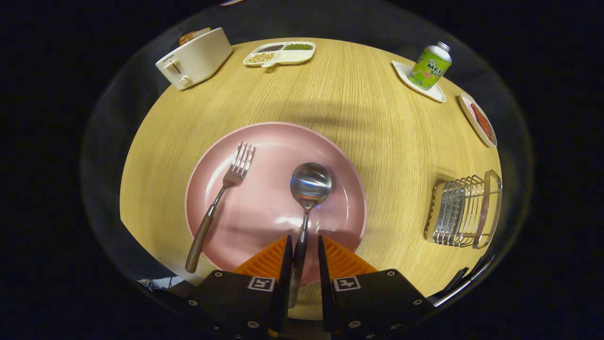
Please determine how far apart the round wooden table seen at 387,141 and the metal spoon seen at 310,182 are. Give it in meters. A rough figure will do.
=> The distance is about 0.14m.
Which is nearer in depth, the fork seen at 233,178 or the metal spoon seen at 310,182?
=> Should be the metal spoon.
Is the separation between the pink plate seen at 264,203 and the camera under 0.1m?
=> nope
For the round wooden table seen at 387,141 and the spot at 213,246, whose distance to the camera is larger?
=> I think the round wooden table seen at 387,141.
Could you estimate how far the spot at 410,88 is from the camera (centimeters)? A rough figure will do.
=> Estimated at 22cm.
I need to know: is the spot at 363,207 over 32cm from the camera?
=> nope
